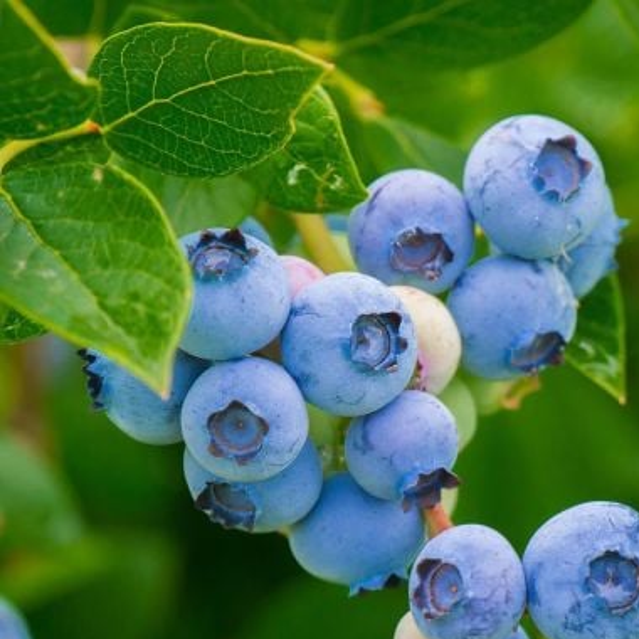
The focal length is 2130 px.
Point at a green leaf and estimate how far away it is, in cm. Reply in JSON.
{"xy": [199, 96], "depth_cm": 21.7}
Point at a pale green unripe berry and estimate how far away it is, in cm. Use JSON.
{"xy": [433, 338], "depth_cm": 22.6}
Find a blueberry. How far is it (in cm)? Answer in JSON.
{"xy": [601, 580], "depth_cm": 21.0}
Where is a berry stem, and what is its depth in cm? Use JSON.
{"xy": [320, 242], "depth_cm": 24.2}
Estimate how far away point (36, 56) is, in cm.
22.2
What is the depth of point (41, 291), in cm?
20.3
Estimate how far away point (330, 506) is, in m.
0.225
